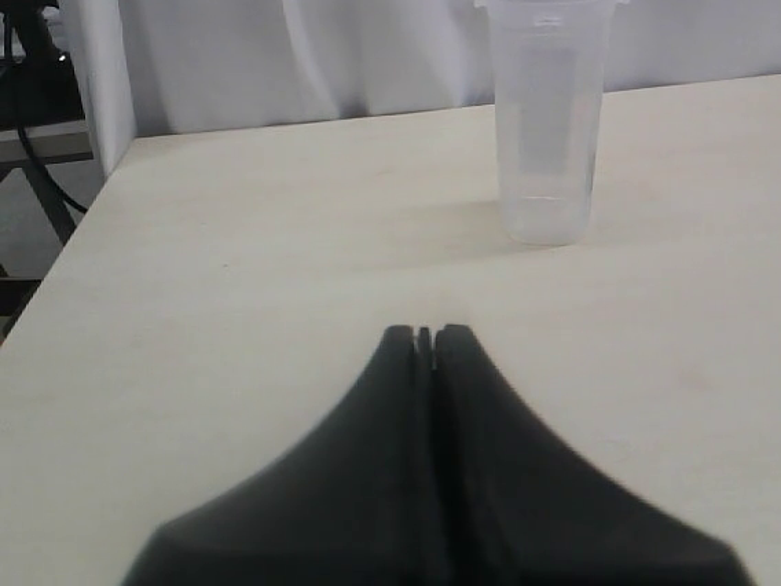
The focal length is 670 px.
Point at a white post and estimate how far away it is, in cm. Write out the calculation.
Pixel: (90, 36)
Endpoints: (70, 52), (123, 40)
Size in pixels = √((123 − 70)² + (52 − 40)²) = 54 px
Physical size ≈ 4.6 cm
Depth = focal length × physical size / size in pixels = 670 × 4.6 / 54 = 57.1 cm
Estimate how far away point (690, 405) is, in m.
0.34
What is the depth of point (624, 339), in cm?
38.8
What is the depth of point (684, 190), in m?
0.52
